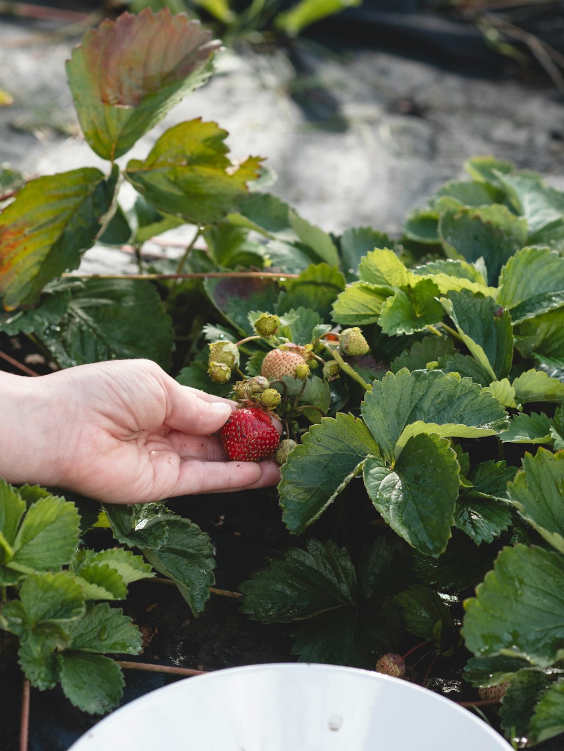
Find the true width of the leaf with red tint seen at [136, 74]. [inches]
2.5 in

Check whether the width of the red ripe strawberry seen at [249, 435] is under 0.63 in.
no

Which is nearer in depth, the leaf with red tint seen at [136, 74] or the red ripe strawberry seen at [249, 435]?
the red ripe strawberry

